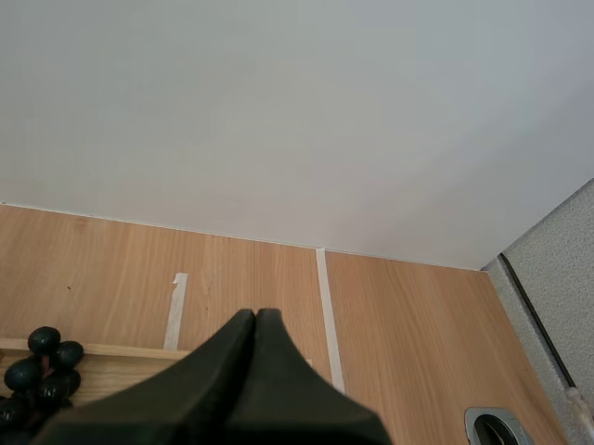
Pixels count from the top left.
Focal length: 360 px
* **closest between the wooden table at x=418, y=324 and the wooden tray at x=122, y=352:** The wooden tray
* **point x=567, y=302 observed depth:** 0.417 m
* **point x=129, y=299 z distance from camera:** 0.348 m
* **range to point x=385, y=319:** 0.426 m
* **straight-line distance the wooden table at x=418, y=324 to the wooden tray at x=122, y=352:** 0.322 m
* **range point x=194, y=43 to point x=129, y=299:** 0.241 m
